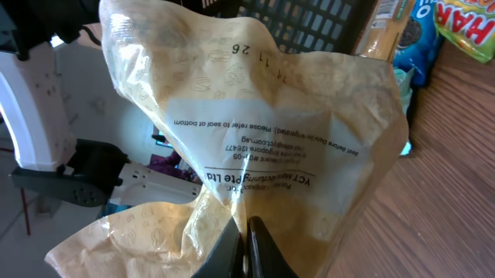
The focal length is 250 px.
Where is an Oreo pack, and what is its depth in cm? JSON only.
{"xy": [420, 42], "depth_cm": 31.3}
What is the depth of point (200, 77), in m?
0.11
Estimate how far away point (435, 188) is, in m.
0.28
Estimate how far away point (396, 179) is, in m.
0.33
